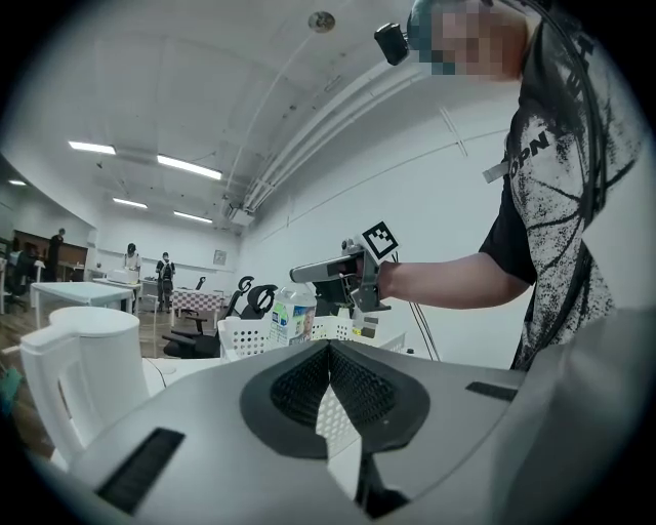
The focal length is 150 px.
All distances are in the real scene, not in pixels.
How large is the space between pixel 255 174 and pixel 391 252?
3.934 metres

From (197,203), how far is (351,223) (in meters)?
5.387

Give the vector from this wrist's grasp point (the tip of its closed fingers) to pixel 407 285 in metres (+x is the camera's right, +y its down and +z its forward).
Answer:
(0.135, -0.015, 0.151)

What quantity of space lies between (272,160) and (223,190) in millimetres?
2146

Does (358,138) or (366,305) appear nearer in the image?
(366,305)

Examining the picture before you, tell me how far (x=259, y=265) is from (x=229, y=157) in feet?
8.323

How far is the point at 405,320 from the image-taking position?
1.006 m

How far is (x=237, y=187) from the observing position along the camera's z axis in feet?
11.332

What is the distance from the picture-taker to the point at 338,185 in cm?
175.9

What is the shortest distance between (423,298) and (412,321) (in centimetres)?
89.1

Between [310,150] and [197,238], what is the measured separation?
5480 millimetres

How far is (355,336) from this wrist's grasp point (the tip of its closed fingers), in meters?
0.364

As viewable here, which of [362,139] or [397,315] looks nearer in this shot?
[397,315]

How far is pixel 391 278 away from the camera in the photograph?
0.273 metres

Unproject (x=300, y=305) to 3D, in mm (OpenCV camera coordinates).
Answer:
(-35, 53, 195)

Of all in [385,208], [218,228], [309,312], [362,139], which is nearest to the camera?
[309,312]

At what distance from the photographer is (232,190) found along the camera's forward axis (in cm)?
354.9

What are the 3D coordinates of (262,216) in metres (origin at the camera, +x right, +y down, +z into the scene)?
(-1.755, -1.278, 3.904)

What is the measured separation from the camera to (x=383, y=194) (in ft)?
4.206

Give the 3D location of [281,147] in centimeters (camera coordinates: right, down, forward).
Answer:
(-85.7, -215.4, 238.8)

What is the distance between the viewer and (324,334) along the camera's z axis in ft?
1.562

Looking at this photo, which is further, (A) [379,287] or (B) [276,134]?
(B) [276,134]

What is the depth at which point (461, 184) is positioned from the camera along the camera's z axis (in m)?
0.798

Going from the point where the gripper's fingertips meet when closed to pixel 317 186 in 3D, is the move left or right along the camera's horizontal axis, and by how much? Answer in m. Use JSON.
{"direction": "left", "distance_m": 0.166}

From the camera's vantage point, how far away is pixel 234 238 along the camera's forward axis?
18.555 ft

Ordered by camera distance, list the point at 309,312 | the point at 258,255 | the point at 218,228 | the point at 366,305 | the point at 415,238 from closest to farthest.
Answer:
the point at 309,312 → the point at 366,305 → the point at 415,238 → the point at 258,255 → the point at 218,228

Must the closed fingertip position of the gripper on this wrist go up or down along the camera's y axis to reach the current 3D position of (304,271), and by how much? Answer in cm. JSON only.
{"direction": "up", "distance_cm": 4.2}
